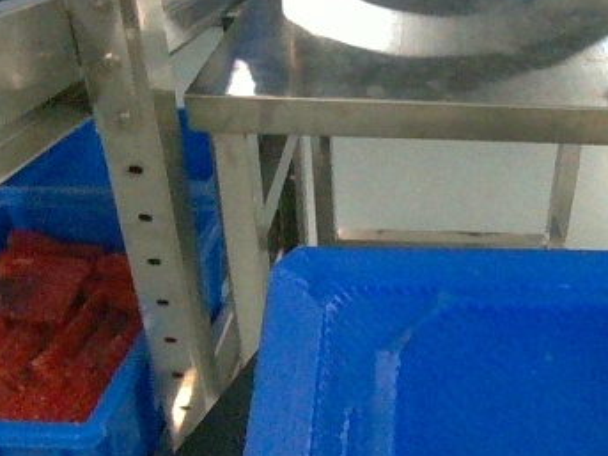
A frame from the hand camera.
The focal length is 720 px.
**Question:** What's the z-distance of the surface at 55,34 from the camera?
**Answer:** 21.1 inches

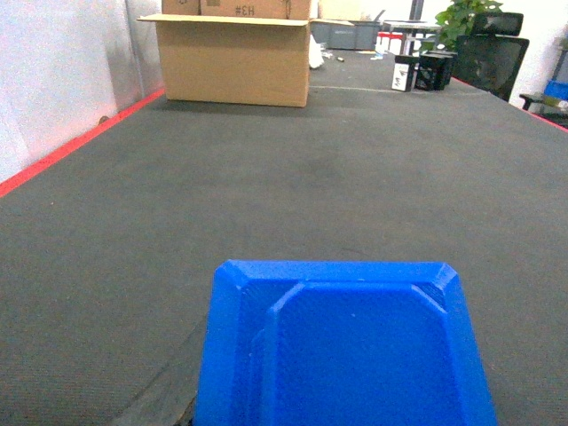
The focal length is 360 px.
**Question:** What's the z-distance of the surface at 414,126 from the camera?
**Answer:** 40.7 inches

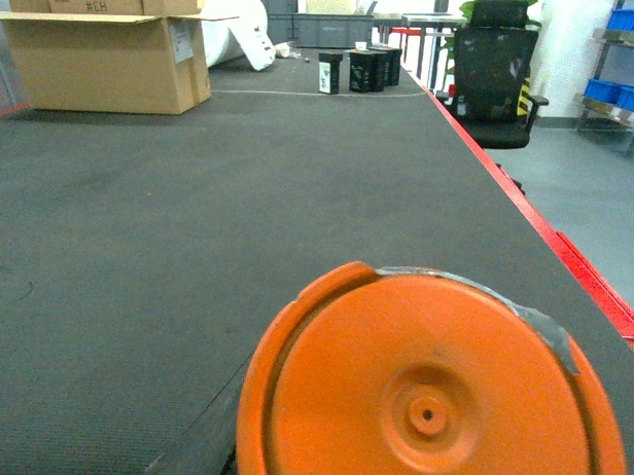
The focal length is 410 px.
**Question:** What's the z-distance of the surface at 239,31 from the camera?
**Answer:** 72.2 inches

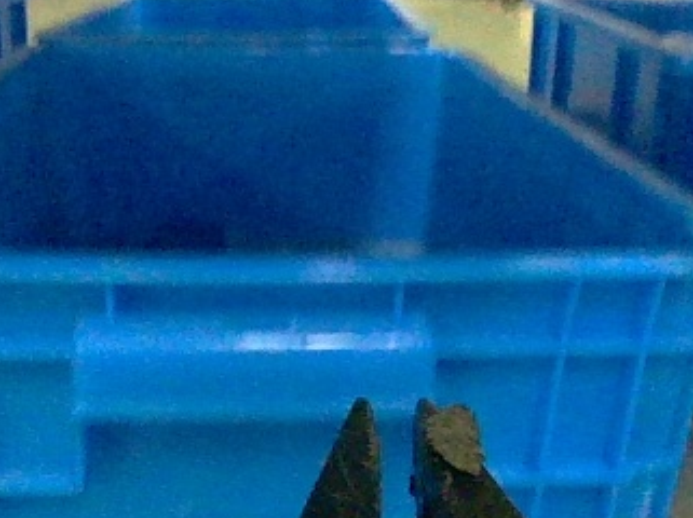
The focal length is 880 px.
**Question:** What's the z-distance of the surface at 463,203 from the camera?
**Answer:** 23.0 inches

